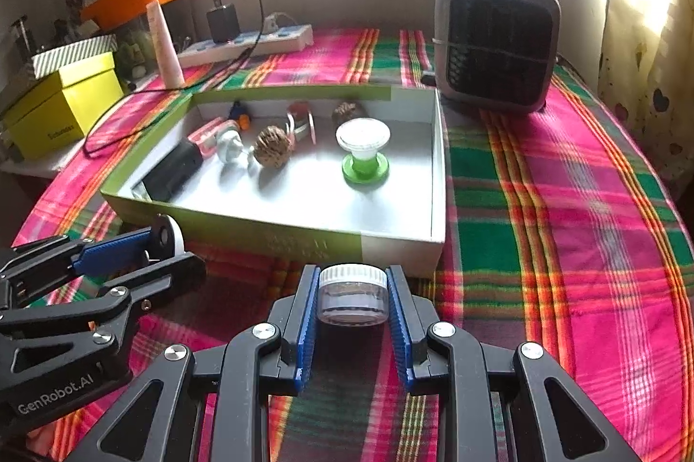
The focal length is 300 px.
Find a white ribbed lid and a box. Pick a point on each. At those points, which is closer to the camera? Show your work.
White ribbed lid: at (345, 273), depth ≈ 10.5 cm
Box: at (302, 212), depth ≈ 18.7 cm
Comparison: 10.5 < 18.7
Answer: white ribbed lid
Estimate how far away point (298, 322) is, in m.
0.083
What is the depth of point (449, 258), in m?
0.158
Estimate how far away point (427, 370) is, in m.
0.067
